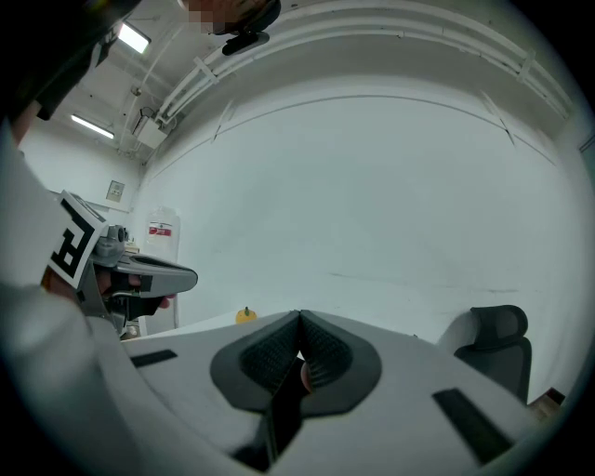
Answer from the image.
Input: Distance of the surface at 267,168 from the lens (centimeters)? Reply in plain English.
Output: That's 77.1 centimeters.
Input: Work out which of the surface at 331,270 and the surface at 276,145 is closer to the camera. Reply in plain English.
Output: That's the surface at 331,270.
Input: Report the depth value at the surface at 275,224. In centimeters, please. Reply in plain English.
Output: Close to 68.3 centimeters.
Input: Camera-to-surface at 196,223 range (centimeters)? Reply in plain English.
Output: Somewhere near 95.4 centimeters.
Input: Quick one: depth of the surface at 176,219 (centimeters)? Reply in plain English.
Output: The depth is 103.2 centimeters.
Input: What is the depth value of the surface at 227,160 (centimeters)? Reply in plain English.
Output: The surface at 227,160 sits about 94.6 centimeters away.
Input: I'm wondering how far the surface at 196,223 is from the surface at 276,145. In centimeters, please. Reply in plain English.
Output: It comes to 83.0 centimeters.
Input: I want to know how far the surface at 227,160 is from the surface at 331,270. In centimeters, please. Reply in plain English.
Output: Somewhere around 110.0 centimeters.
